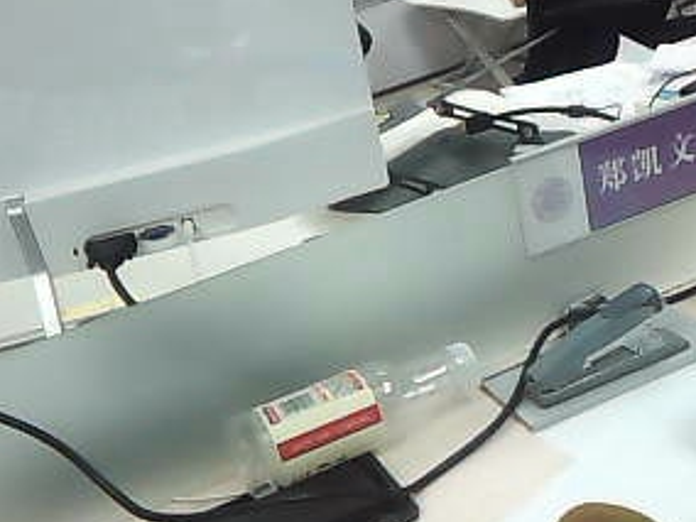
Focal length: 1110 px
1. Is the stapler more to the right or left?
Right
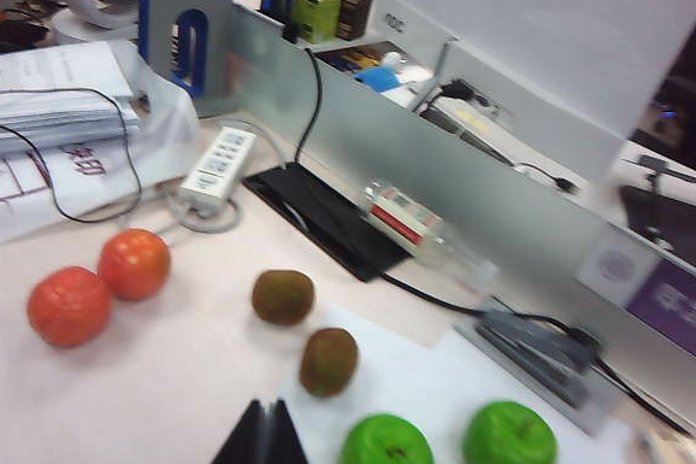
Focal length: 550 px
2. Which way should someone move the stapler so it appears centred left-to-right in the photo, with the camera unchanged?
Left
